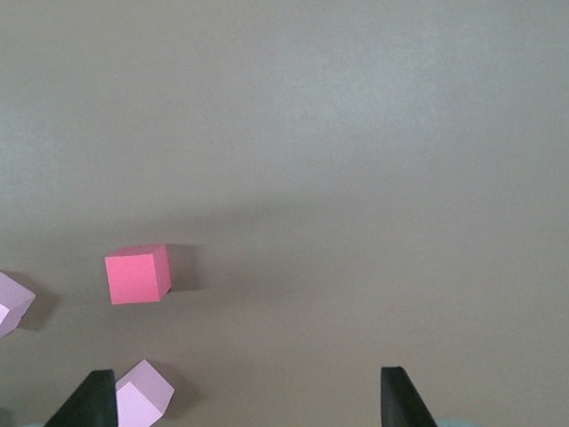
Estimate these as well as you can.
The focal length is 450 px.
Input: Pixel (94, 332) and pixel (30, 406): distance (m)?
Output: Approximately 0.155 meters
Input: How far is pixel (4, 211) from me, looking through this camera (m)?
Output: Approximately 0.593 meters
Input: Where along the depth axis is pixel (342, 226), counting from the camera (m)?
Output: Approximately 0.580 meters
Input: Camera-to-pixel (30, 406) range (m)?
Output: Approximately 0.639 meters
